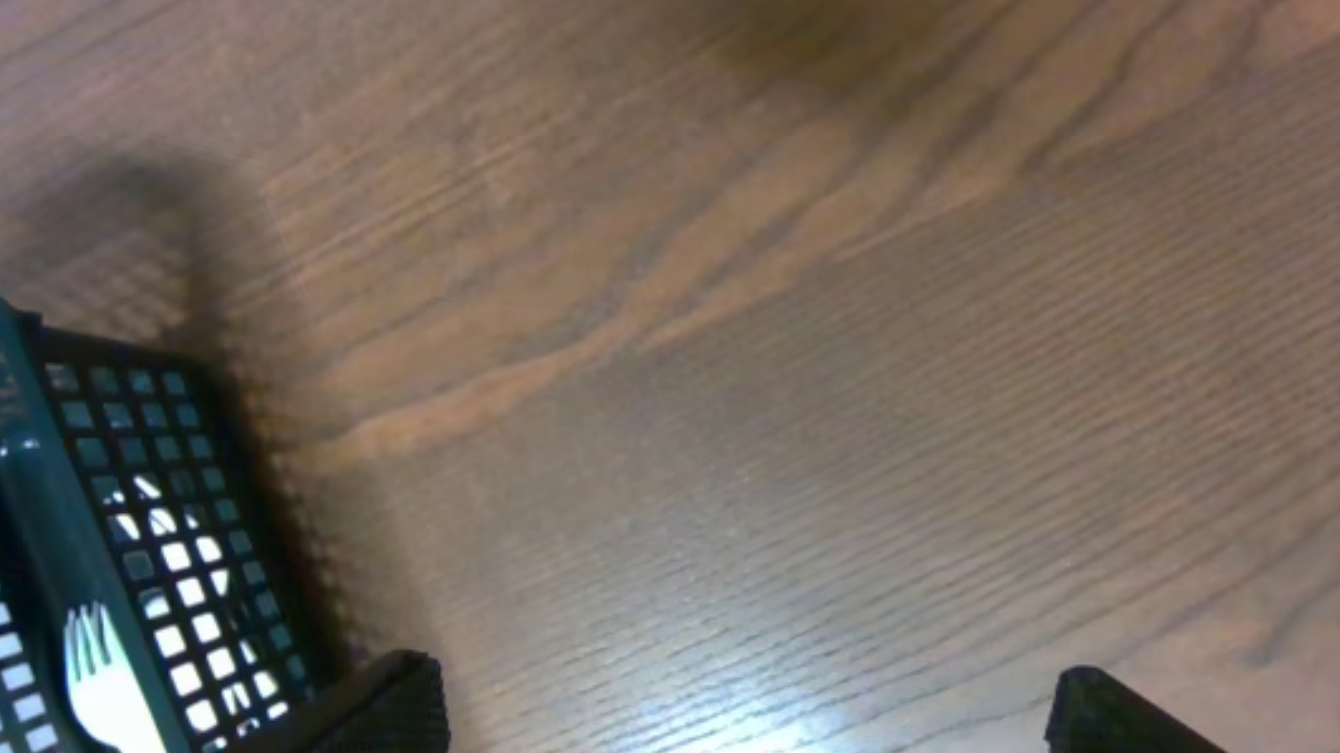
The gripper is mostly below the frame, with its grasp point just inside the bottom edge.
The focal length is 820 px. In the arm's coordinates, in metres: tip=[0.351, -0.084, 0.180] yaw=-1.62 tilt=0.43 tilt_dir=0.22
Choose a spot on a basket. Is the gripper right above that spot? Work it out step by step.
Basket: pixel (102, 499)
Spot straight below the gripper: (810, 518)
Gap right in the picture ≈ -0.201 m
Gap up in the picture ≈ 0.010 m
Picture right, in the arm's axes = (cos(yaw), sin(yaw)) = (cos(-1.62), sin(-1.62)) = (-0.049, -0.999)
Picture up, in the arm's axes = (-sin(yaw), cos(yaw)) = (0.999, -0.049)
Move = gap right × picture right + gap up × picture up = -0.201 × (-0.049, -0.999) + 0.010 × (0.999, -0.049) = (0.020, 0.200) m
New position = tip + move = (0.351, -0.084) + (0.020, 0.200) = (0.371, 0.116) m
Distance to move = √(0.020² + 0.200²) = 0.201 m
Lined up (within 0.02 m)? 0.201 ≥ 0.02, so no
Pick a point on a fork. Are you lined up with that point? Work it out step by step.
Fork: pixel (102, 683)
Spot straight below the gripper: (810, 518)
Gap right in the picture ≈ -0.264 m
Gap up in the picture ≈ -0.066 m
Picture right, in the arm's axes = (cos(yaw), sin(yaw)) = (cos(-1.62), sin(-1.62)) = (-0.049, -0.999)
Picture up, in the arm's axes = (-sin(yaw), cos(yaw)) = (0.999, -0.049)
Move = gap right × picture right + gap up × picture up = -0.264 × (-0.049, -0.999) + (-0.066) × (0.999, -0.049) = (-0.053, 0.267) m
New position = tip + move = (0.351, -0.084) + (-0.053, 0.267) = (0.298, 0.183) m
Distance to move = √((-0.053)² + 0.267²) = 0.272 m
Lined up (within 0.02 m)? 0.272 ≥ 0.02, so no
